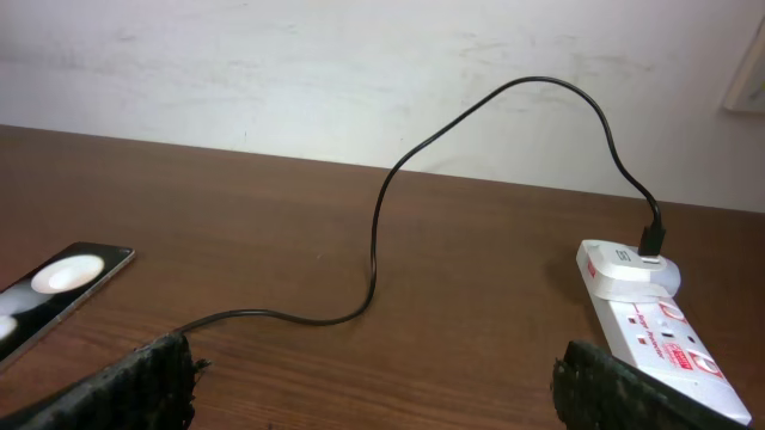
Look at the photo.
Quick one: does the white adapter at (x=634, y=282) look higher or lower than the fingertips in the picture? higher
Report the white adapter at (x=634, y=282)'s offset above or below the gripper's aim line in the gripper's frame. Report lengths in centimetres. 11.6 down
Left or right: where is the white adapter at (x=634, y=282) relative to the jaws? right
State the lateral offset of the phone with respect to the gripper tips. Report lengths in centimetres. 29.7 left
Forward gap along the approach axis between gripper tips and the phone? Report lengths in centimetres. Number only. 20.3
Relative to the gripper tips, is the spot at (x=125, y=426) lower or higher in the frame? lower
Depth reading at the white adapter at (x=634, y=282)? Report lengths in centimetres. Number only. 32.4
